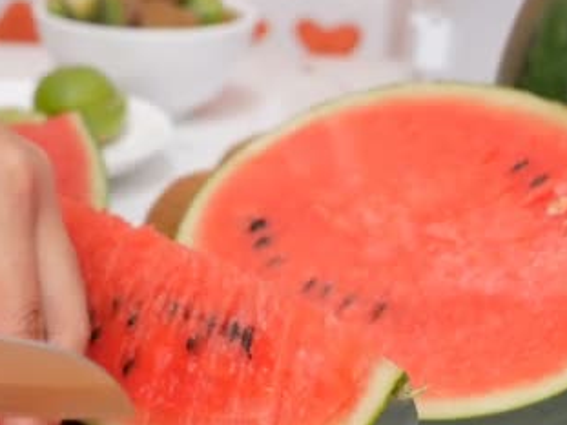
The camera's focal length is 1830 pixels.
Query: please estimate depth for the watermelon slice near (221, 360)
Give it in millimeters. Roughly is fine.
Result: 801
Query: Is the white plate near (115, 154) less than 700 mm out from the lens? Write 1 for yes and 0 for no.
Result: 0
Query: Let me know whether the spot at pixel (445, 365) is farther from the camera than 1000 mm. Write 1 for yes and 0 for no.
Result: 0
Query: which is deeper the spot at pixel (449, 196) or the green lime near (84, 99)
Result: green lime near (84, 99)
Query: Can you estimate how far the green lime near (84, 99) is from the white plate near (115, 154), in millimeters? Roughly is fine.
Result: 38
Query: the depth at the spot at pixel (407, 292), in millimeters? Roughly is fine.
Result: 834
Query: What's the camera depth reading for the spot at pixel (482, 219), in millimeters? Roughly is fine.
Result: 848
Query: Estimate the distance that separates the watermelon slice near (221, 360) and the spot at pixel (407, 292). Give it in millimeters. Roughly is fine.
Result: 98
